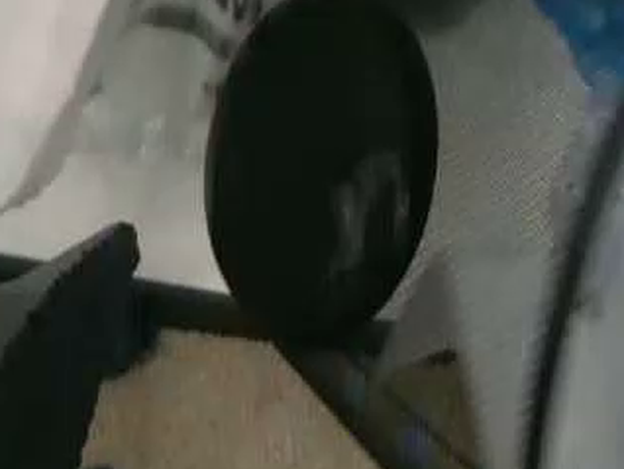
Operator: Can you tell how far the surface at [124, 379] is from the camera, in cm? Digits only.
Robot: 59.4
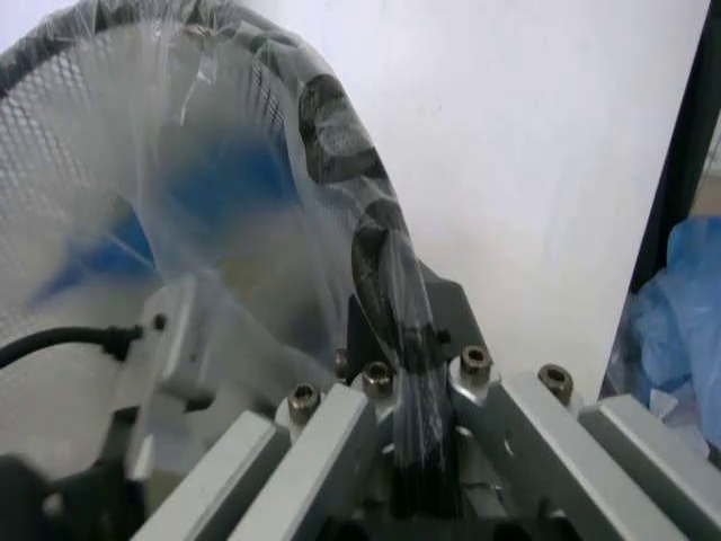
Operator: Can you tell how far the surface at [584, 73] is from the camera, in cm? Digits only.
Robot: 38.4
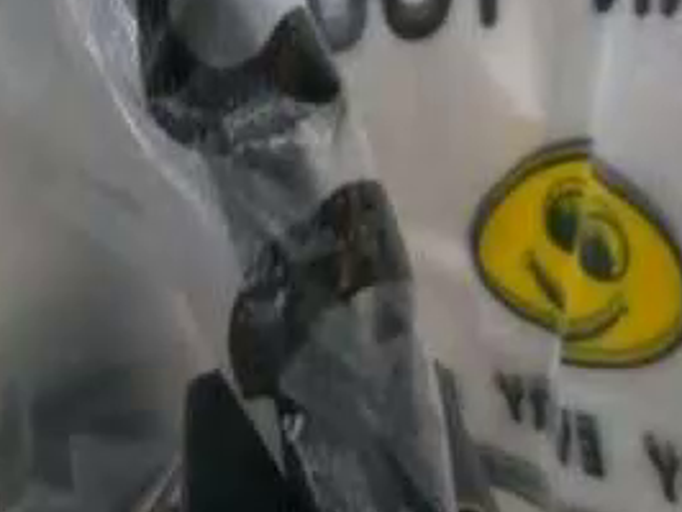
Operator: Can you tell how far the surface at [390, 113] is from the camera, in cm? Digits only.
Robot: 32.9
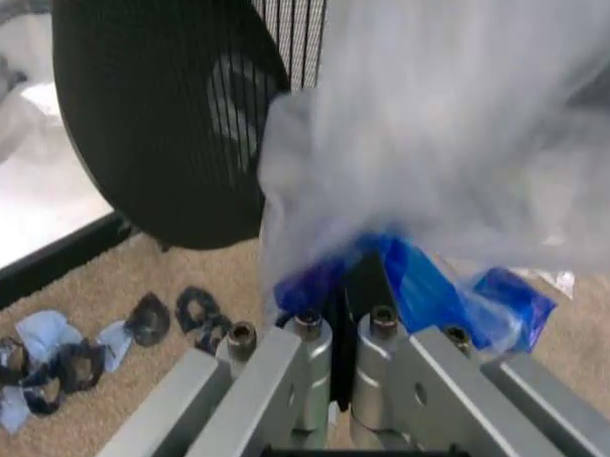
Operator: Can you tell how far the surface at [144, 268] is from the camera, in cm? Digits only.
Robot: 49.6
